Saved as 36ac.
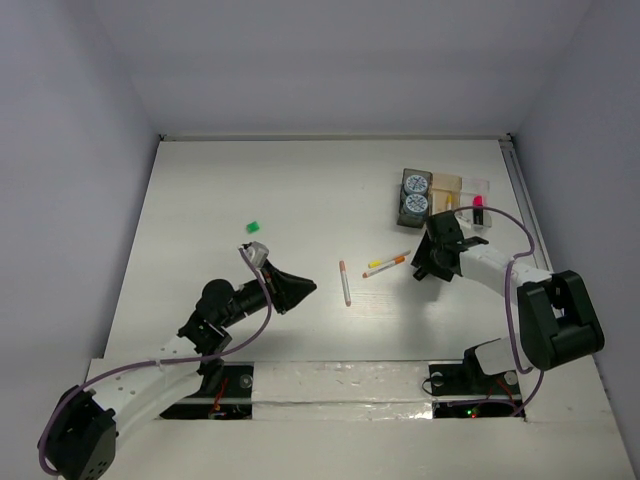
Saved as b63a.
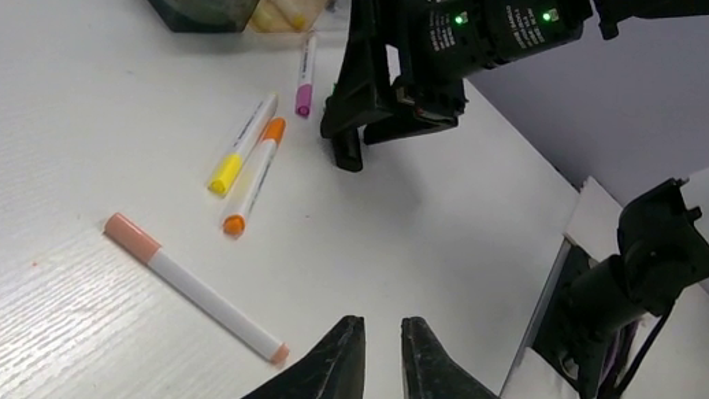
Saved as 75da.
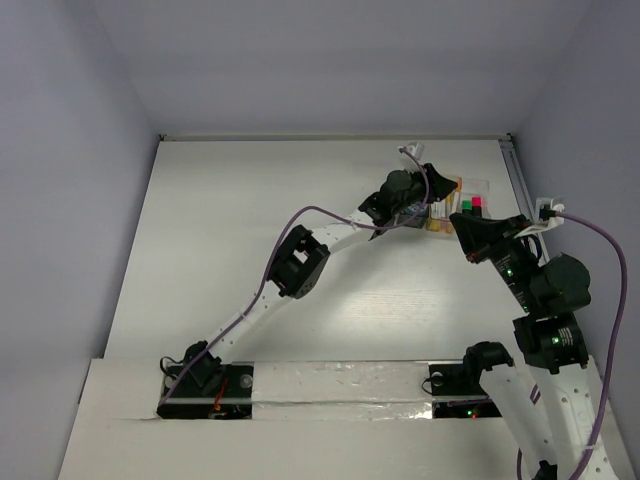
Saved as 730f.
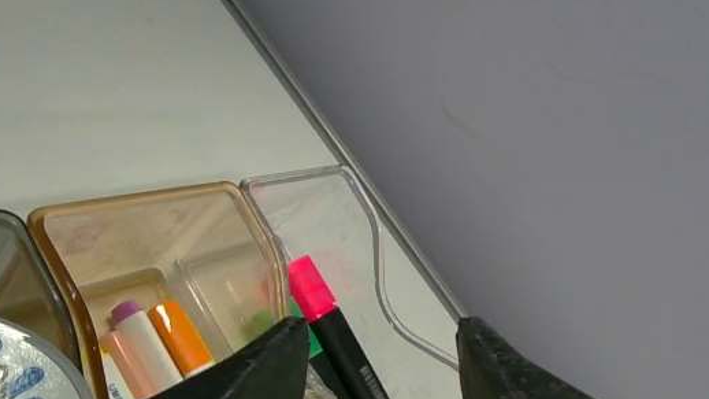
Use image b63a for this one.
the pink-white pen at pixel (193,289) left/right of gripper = Left.
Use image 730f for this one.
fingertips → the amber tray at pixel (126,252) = 12.0 centimeters.
